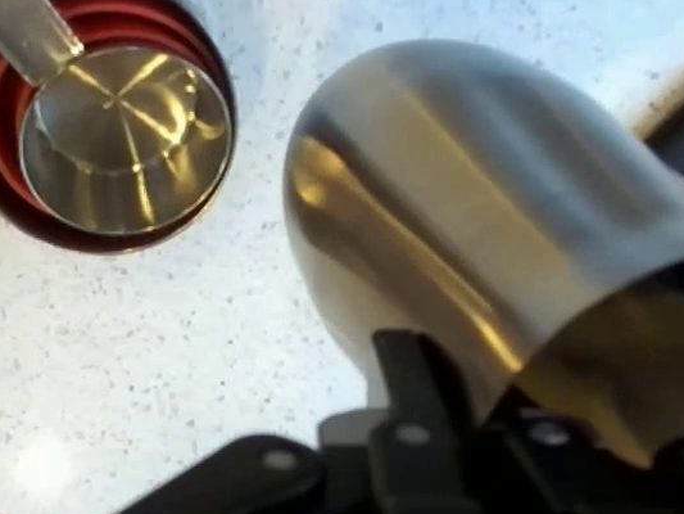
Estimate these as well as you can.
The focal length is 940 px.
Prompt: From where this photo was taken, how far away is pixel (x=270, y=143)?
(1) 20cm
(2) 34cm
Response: (2) 34cm

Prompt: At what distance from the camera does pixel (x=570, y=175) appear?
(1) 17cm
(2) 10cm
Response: (1) 17cm

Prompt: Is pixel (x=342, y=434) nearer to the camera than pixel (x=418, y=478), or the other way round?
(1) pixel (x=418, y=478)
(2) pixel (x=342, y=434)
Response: (1) pixel (x=418, y=478)

